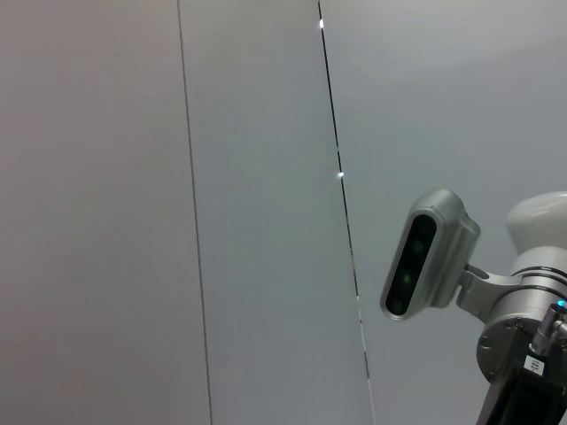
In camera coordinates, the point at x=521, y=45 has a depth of 31 inches.
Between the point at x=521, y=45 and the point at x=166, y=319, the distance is 25 inches.
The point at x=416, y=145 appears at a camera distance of 34 inches.
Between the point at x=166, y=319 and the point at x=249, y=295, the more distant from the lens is the point at x=249, y=295.
